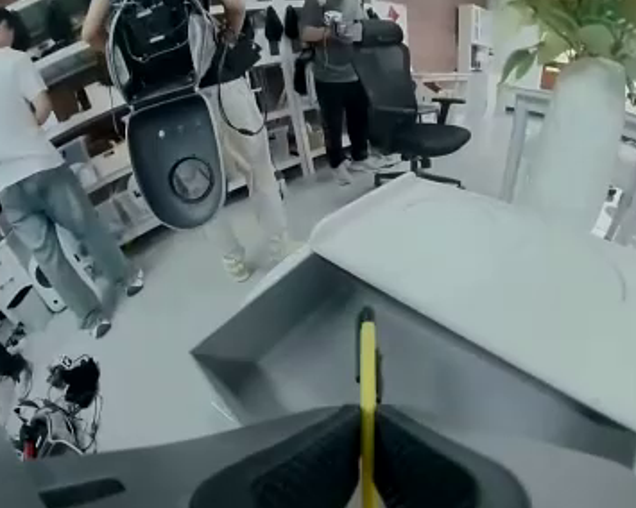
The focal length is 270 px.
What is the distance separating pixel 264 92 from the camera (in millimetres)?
2071

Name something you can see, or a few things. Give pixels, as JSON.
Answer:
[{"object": "thin yellow utility knife", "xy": [366, 397]}, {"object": "open grey box", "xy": [325, 335]}]

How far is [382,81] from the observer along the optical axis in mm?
1515

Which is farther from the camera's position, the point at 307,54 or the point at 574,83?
the point at 307,54

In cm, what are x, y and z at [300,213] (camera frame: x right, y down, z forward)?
(-13.3, -29.3, 196.9)

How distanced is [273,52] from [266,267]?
1.692 m

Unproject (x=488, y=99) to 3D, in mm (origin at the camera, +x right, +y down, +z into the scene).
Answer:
(2908, -2860, 3876)

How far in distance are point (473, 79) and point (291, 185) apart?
386.6cm

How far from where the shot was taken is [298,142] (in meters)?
2.345

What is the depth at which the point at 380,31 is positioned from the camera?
142.3 centimetres

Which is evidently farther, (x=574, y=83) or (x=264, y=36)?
(x=264, y=36)

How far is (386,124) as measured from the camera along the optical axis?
1483mm

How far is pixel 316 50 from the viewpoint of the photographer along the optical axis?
1686 millimetres

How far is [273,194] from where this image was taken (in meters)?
1.279

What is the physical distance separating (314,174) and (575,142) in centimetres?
245.4

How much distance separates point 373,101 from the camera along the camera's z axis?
1.485 metres

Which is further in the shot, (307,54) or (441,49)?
(441,49)

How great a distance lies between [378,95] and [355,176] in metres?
0.870
